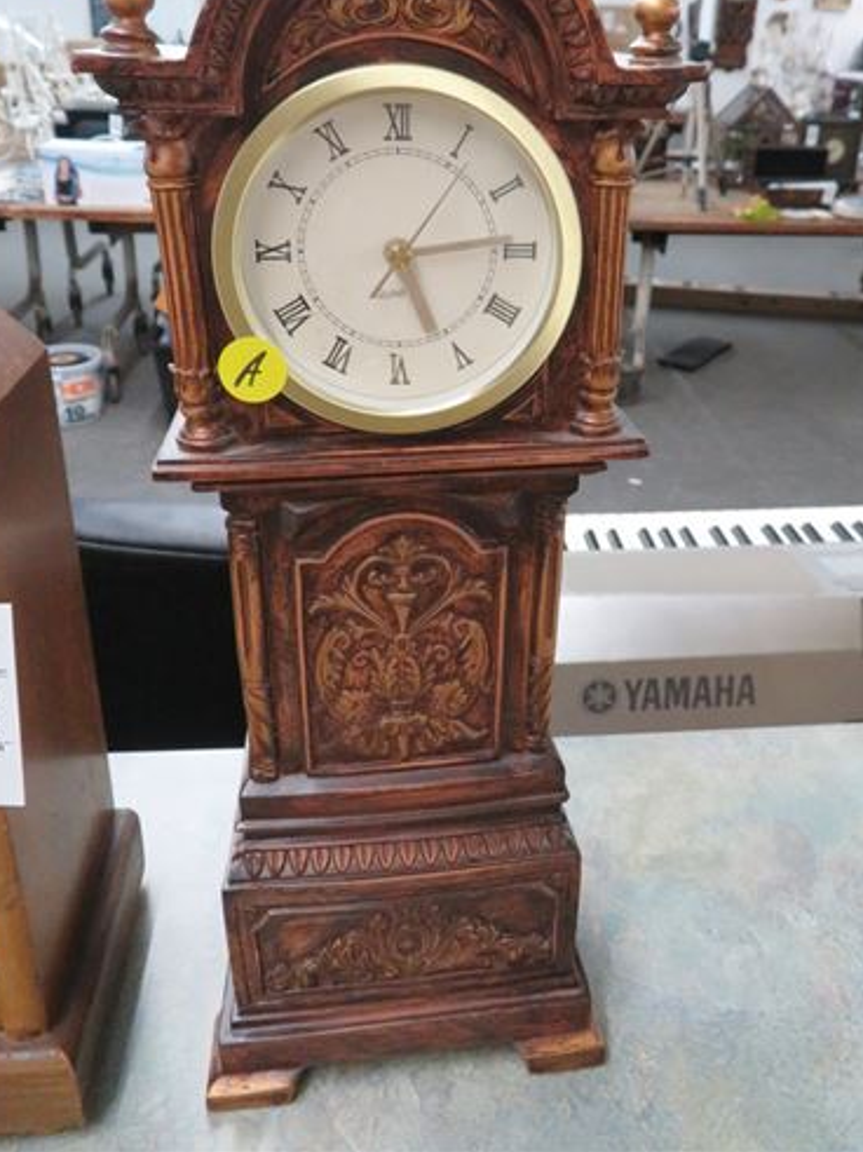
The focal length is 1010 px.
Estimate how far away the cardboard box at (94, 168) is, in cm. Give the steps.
Endpoints: (36, 172), (145, 172)
True size ≈ 37.0 cm
Size in pixels = 145 - 36 = 109 px
Distance = focal length × true size / size in pixels = 1010 × 37.0 / 109 = 342.8 cm
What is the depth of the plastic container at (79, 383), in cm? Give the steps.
Endpoints: (72, 341), (87, 422)
True size ≈ 29.0 cm
Size in pixels = √((87 - 72)² + (422 - 341)²) = 82 px
Distance = focal length × true size / size in pixels = 1010 × 29.0 / 82 = 357.2 cm
